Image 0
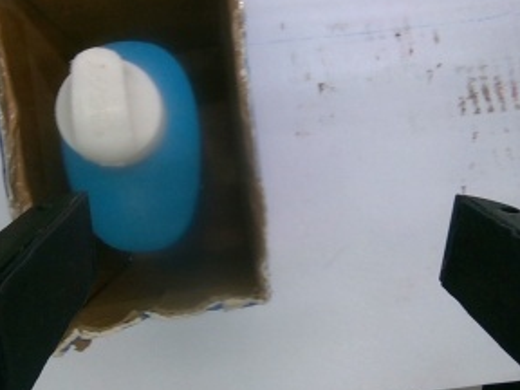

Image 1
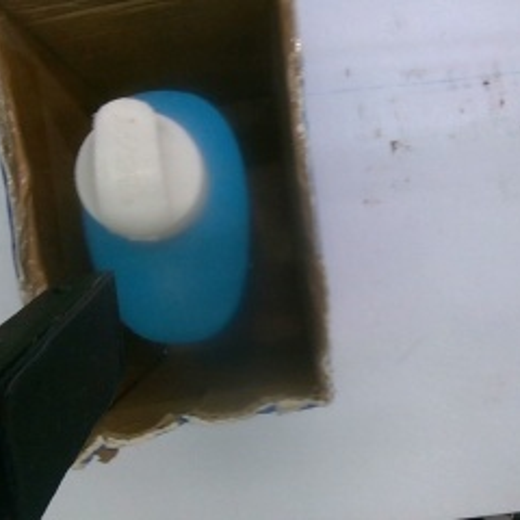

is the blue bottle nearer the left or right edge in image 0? Left
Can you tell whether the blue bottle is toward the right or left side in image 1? Left
